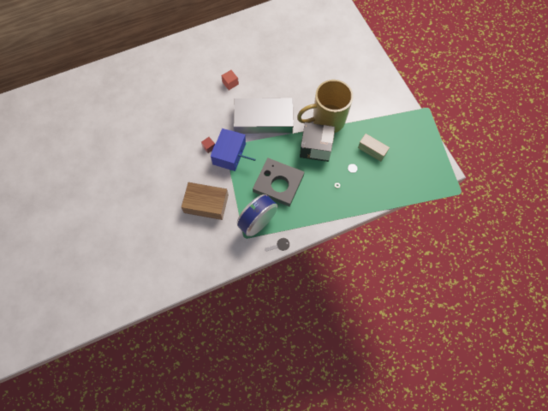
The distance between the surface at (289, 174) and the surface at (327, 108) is 7.5 inches.
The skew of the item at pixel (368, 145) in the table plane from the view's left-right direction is 35°.
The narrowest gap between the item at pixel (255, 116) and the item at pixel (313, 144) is 0.9 inches.
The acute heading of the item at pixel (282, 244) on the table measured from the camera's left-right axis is 8°.
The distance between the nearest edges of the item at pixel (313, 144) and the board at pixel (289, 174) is 1.4 inches.
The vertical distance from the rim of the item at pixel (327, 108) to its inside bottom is 3.5 inches.
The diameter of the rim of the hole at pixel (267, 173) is 0.6 inches.
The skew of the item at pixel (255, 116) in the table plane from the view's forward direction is 89°.
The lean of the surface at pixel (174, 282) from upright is 90°.
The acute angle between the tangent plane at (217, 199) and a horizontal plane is 0°.
